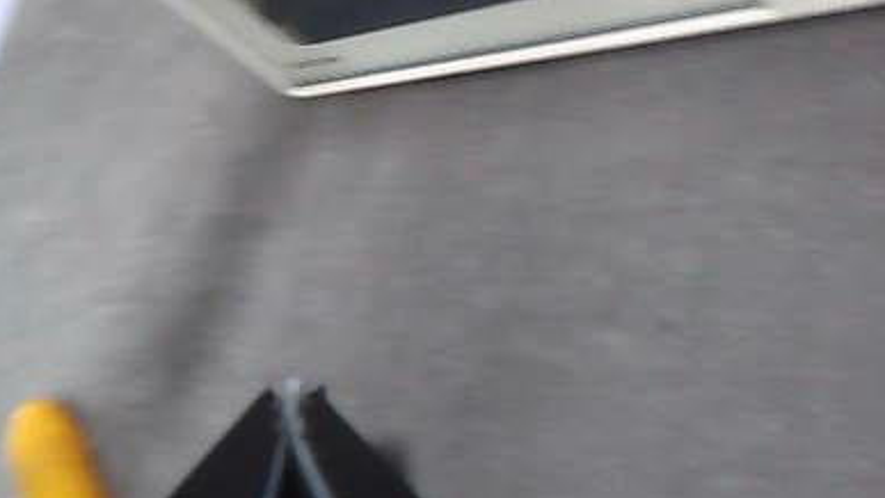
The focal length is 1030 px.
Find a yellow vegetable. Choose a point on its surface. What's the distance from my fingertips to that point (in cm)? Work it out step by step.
Where the fingertips would meet: pixel (298, 412), depth ~ 13.4 cm
Yellow vegetable: pixel (60, 480), depth ~ 62.2 cm
Ahead = object depth - fingertip depth = 62.2 - 13.4 = 48.8 cm
Right of the fingertips ~ -14.4 cm
Down from the fingertips ~ 13.5 cm
Total distance = sqrt(ahead**2 + right**2 + down**2) = sqrt(48.8**2 + (-14.4)**2 + 13.5**2) = 52.6 cm
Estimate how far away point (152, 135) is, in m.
0.81
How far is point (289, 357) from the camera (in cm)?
59.0
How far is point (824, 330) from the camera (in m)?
0.40
